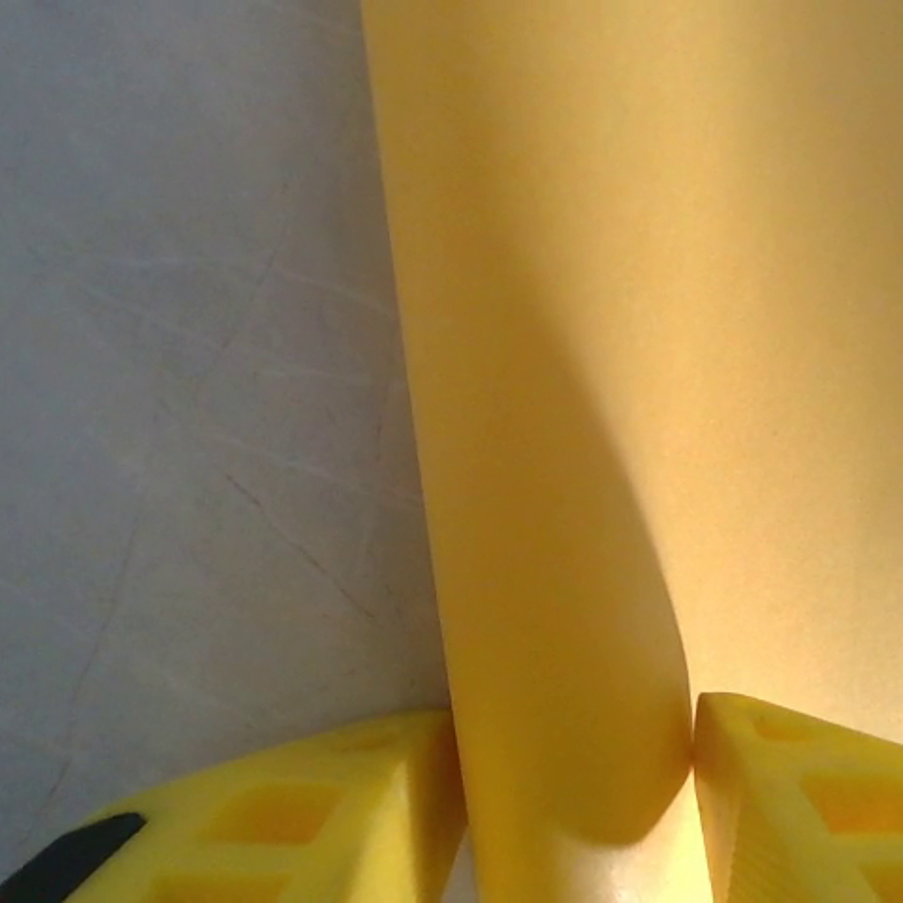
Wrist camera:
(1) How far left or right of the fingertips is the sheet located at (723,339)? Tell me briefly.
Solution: From here, 19 millimeters to the right.
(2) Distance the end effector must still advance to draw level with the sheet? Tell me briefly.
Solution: 19 millimeters from the fingertips.
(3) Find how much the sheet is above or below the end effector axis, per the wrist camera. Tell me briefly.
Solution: 45 millimeters up.
